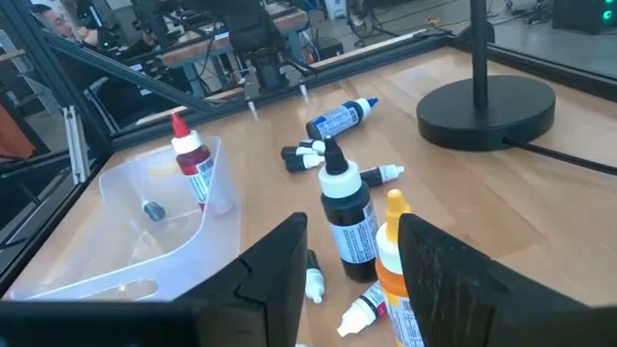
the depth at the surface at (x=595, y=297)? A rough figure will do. The surface at (x=595, y=297) sits about 21 cm away.
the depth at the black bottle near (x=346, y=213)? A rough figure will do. The black bottle near (x=346, y=213) sits about 24 cm away.
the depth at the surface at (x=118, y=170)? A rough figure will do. The surface at (x=118, y=170) sits about 40 cm away.
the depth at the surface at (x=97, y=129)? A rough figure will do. The surface at (x=97, y=129) sits about 72 cm away.
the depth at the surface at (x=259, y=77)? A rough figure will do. The surface at (x=259, y=77) sits about 71 cm away.
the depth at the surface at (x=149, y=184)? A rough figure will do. The surface at (x=149, y=184) sits about 43 cm away.
